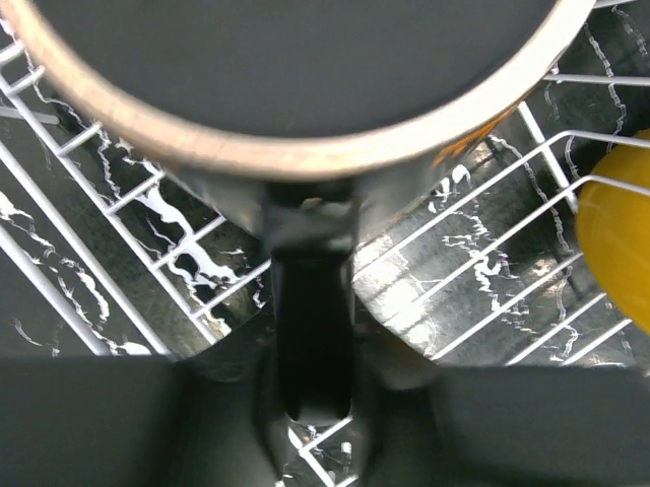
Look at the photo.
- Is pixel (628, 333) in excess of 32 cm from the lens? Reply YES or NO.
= NO
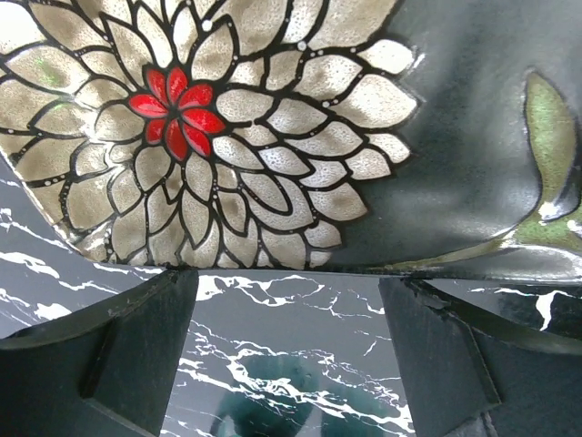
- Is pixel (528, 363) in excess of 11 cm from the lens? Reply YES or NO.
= NO
